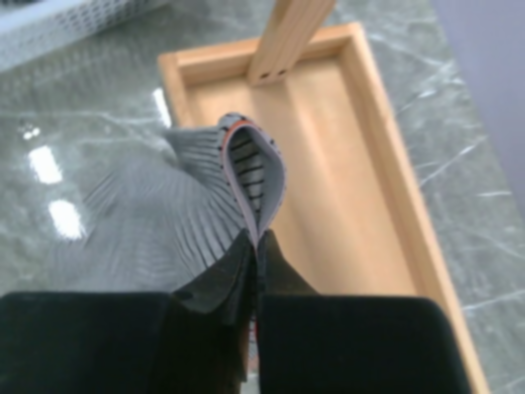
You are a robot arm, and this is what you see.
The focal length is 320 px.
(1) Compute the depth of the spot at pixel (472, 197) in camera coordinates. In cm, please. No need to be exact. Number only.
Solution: 45
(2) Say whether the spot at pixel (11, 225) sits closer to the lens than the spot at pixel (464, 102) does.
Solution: yes
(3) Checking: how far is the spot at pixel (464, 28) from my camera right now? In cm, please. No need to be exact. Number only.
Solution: 45
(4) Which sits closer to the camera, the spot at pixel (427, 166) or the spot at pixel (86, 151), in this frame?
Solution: spot at pixel (86, 151)
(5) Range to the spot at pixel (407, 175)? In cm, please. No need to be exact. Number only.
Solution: 37
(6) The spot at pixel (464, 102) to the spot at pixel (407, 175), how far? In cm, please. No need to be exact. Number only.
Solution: 20
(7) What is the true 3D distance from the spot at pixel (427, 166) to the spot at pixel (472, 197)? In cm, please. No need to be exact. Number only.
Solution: 8
